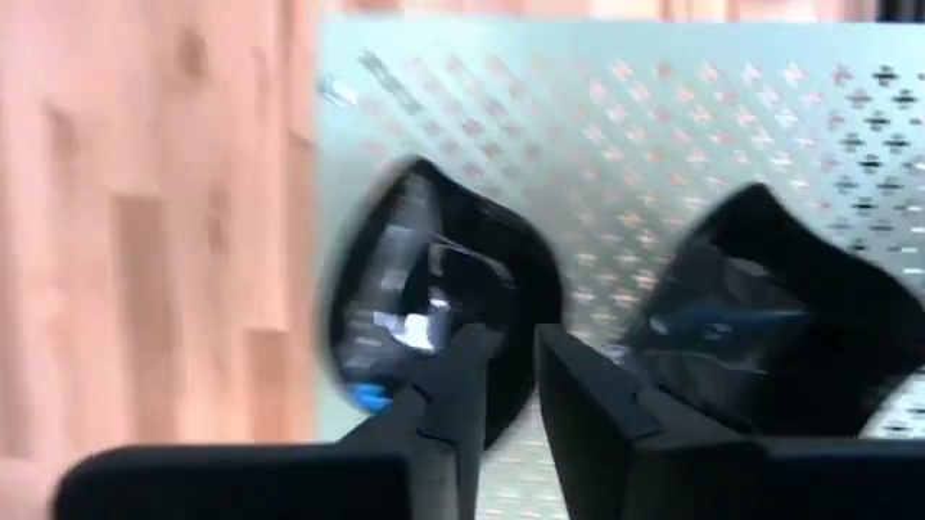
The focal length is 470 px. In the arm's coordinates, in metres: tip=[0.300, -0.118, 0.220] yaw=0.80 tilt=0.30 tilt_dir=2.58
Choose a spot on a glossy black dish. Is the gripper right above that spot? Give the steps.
Glossy black dish: at (432, 282)
Spot straight below the gripper: (512, 305)
Gap right in the picture ≈ -0.027 m
Gap up in the picture ≈ 0.007 m
Picture right, in the arm's axes = (cos(yaw), sin(yaw)) = (cos(0.80), sin(0.80)) = (0.697, 0.717)
Picture up, in the arm's axes = (-sin(yaw), cos(yaw)) = (-0.717, 0.697)
Move = gap right * picture right + gap up * picture up = -0.027 * (0.697, 0.717) + 0.007 * (-0.717, 0.697) = (-0.024, -0.014) m
Goal = tip + move = (0.300, -0.118) + (-0.024, -0.014) = (0.276, -0.132) m
Distance to move = sqrt((-0.024)^2 + (-0.014)^2) = 0.028 m
Lined up (within 0.02 m)? 0.028 >= 0.02, so no
